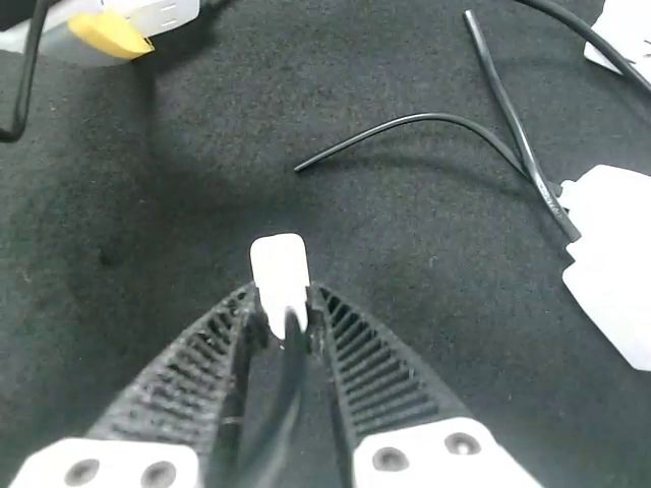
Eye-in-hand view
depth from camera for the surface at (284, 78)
Approximately 22.7 centimetres.

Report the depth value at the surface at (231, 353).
The surface at (231, 353) sits about 10.1 centimetres away.

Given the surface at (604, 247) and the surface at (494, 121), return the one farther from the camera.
The more distant is the surface at (494, 121).

